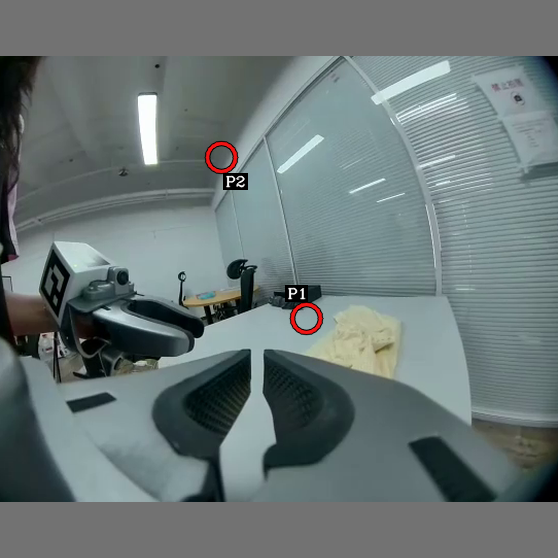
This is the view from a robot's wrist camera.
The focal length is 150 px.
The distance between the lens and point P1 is 72 cm.
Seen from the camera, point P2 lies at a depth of 223 cm.
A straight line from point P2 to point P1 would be 305 cm long.
